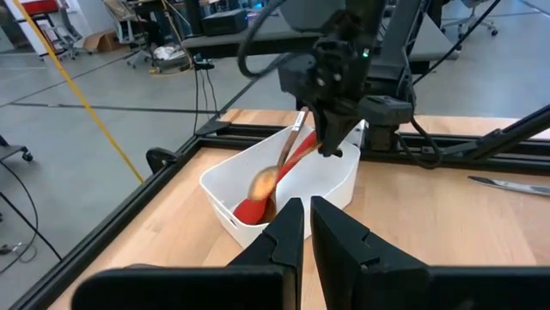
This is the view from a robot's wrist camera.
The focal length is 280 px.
The gold spoon at (279, 168) is located 301 mm from the end effector's fingertips.
